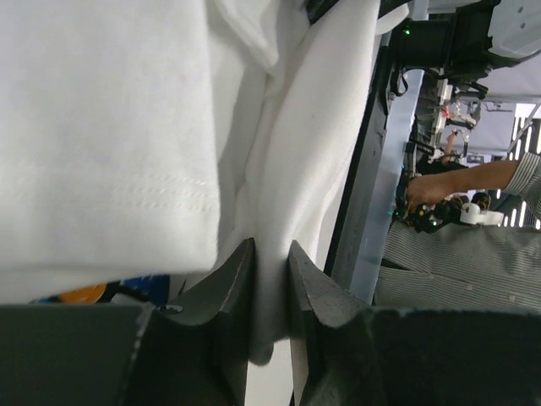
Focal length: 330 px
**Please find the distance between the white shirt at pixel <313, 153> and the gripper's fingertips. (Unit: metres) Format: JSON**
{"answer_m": 0.047}

